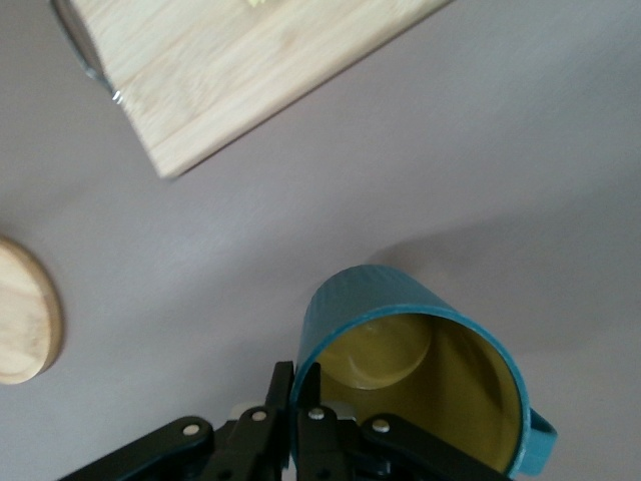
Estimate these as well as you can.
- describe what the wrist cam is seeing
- A black gripper is at the rim of a tipped blue mug with a yellowish inside, on a plain grey surface with a wooden board and a round wooden piece nearby.
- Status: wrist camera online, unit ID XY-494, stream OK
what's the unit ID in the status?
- XY-494
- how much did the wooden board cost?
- Can't tell from the photo.
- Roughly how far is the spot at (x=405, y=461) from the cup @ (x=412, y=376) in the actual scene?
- ~0.129m
